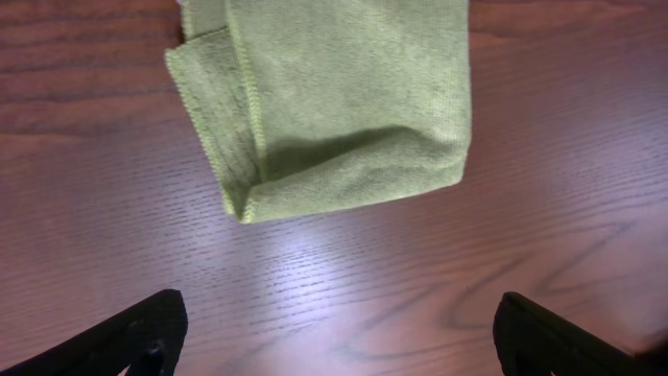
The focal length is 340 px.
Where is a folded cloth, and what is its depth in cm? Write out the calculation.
Location: (334, 94)
Endpoints: (187, 111), (471, 111)
Span in pixels = 471 - 187 = 284 px
Physical span ~ 16.2 cm
Depth = focal length * physical span / span in pixels = 340 * 16.2 / 284 = 19.4 cm
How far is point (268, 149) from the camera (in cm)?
19.8
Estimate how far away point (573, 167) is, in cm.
27.0
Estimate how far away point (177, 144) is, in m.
0.202
